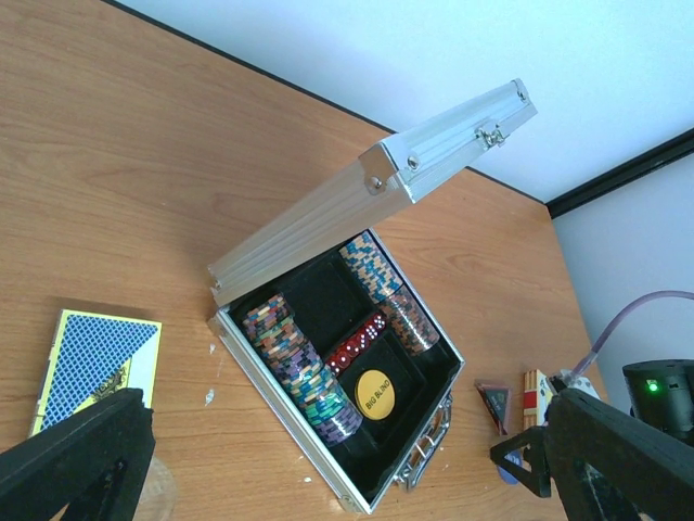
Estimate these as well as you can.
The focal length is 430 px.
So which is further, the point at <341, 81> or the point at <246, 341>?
The point at <341, 81>
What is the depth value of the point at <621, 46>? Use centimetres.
Approx. 54.4cm
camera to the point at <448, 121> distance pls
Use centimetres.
Approx. 22.7cm
